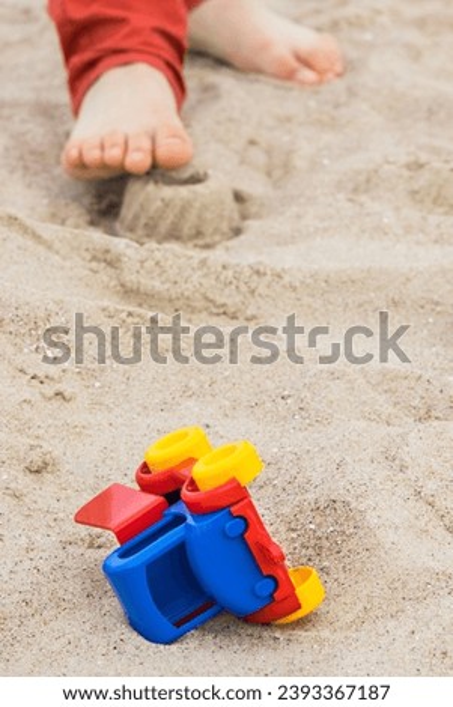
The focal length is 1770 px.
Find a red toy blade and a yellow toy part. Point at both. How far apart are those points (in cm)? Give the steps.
Red toy blade: pixel (122, 512), depth ~ 90.9 cm
Yellow toy part: pixel (228, 465), depth ~ 88.4 cm
Gap in the image plane ~ 6.0 cm
Depth gap = 90.9 - 88.4 = 2.5 cm
Total distance = sqrt(gap in the image plane**2 + depth gap**2) = sqrt(6.0**2 + 2.5**2) = 6.5 cm
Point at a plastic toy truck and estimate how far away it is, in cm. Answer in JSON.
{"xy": [196, 542], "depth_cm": 89.2}
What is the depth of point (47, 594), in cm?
93.0
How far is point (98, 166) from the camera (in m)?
1.33
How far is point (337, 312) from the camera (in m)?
1.19
